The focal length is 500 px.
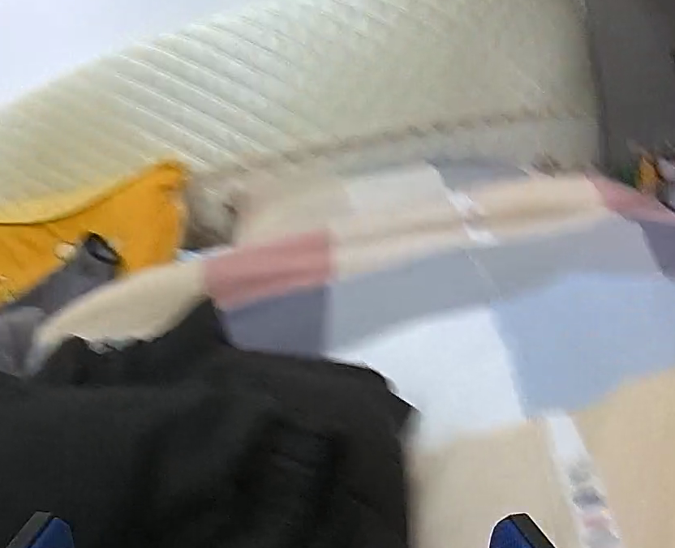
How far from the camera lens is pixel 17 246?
0.96 metres

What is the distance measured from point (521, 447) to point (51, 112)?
46.14 inches

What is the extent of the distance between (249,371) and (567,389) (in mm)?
266

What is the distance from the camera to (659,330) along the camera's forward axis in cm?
42.2

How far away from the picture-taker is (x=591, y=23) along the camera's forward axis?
3.212ft

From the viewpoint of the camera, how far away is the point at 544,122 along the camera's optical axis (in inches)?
40.99

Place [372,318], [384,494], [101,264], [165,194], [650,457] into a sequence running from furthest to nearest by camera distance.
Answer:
[165,194] > [101,264] > [372,318] > [650,457] > [384,494]

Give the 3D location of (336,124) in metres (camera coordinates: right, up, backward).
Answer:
(0.003, 0.324, -1.044)

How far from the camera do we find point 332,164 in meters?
1.06

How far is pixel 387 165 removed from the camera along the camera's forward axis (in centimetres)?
105.8

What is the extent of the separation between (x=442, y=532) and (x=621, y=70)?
1.19 metres

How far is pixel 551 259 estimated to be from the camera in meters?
0.57

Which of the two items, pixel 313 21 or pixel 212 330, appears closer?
pixel 212 330

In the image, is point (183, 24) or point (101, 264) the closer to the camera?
point (101, 264)

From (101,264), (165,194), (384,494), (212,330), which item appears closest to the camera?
(384,494)

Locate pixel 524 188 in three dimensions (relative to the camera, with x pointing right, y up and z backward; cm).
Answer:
(30.4, 14.8, -76.8)

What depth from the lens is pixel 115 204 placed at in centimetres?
94.7

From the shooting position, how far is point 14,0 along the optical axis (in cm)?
97.4

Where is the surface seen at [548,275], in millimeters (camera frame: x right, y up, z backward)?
(239, 7, -534)

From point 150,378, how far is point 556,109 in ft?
3.40

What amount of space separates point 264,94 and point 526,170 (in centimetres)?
55.6

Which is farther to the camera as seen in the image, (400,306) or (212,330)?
(400,306)

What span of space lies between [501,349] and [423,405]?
9.8cm
